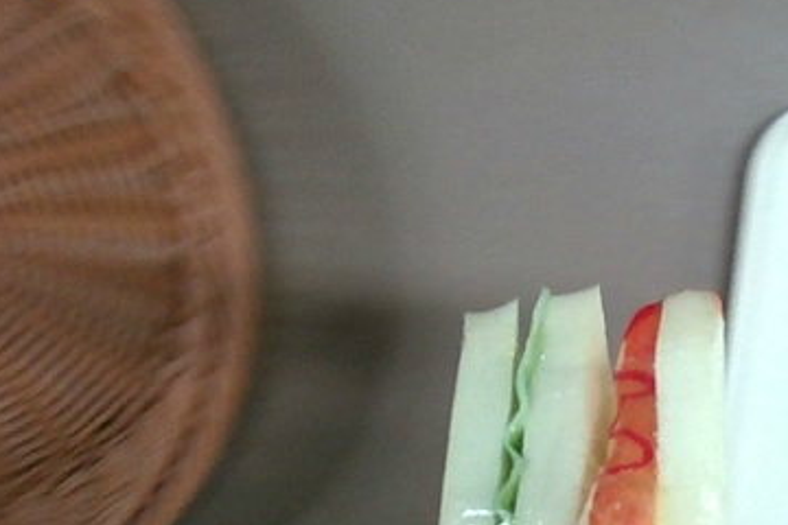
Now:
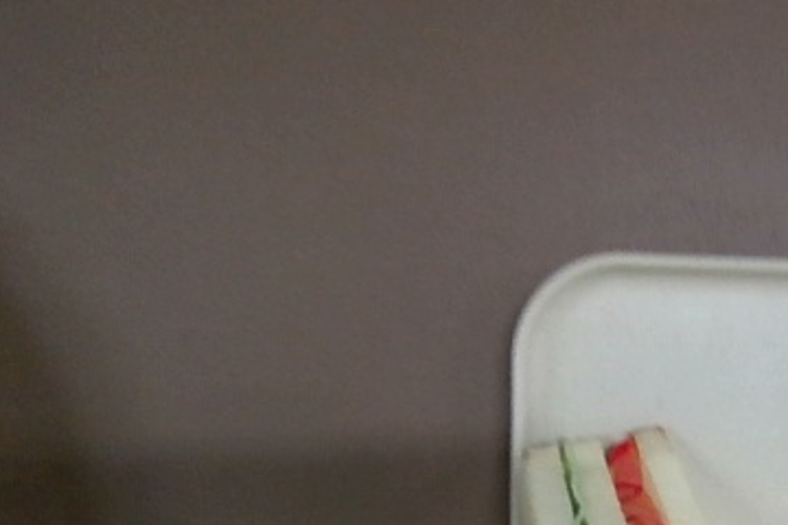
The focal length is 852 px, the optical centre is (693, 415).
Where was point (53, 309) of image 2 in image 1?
[383, 100]
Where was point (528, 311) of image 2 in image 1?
[763, 137]
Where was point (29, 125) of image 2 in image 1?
out of view
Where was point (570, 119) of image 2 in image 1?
out of view
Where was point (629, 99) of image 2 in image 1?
out of view
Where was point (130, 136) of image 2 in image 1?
out of view
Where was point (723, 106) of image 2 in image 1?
out of view
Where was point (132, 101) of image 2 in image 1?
out of view
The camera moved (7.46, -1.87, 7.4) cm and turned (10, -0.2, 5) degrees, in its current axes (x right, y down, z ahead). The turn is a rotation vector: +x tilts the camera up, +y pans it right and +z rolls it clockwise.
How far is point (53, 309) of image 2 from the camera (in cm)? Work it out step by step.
In image 1: (383, 100)
Lens distortion: small
Corrected for the turn = (383, 100) rotated by (-10, 0.2, -5) degrees = (381, 287)
Parallax in x = 381 - 53 = 328 px
Pixels from centre = 381 - 693 = -312 px
Depth = (focal length * move right - pixels from centre * move ahead) / parallax = (852 * 7.46 - (-312) * 7.4) / 328 = (6355.92 - (-2308.8)) / 328 = 8664.72 / 328 = 26.4 cm
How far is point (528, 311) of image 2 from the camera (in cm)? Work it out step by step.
In image 1: (763, 137)
Lens distortion: small
Corrected for the turn = (763, 137) rotated by (-10, 0.2, -5) degrees = (746, 289)
Parallax in x = 746 - 528 = 218 px
Pixels from centre = 746 - 693 = 53 px
Depth = (focal length * move right - pixels from centre * move ahead) / parallax = (852 * 7.46 - 53 * 7.4) / 218 = (6355.92 - 392.2) / 218 = 5963.72 / 218 = 27.4 cm
